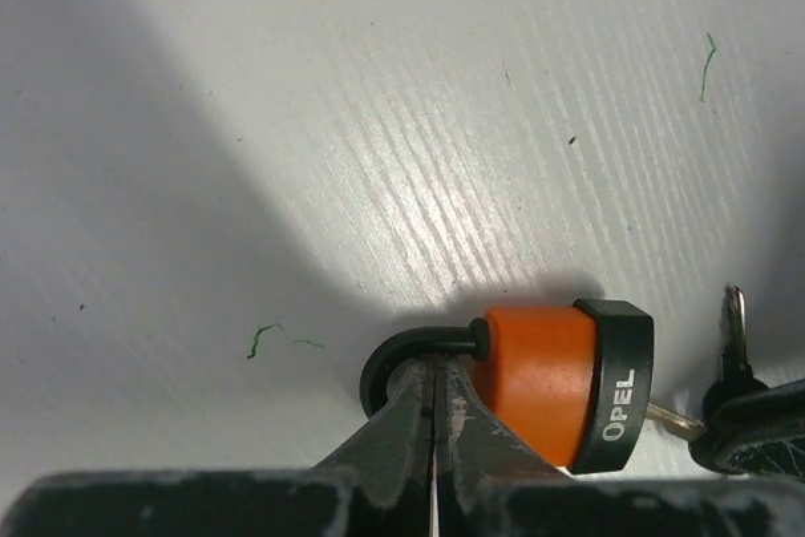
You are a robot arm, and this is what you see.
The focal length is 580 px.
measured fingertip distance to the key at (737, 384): 0.102 m
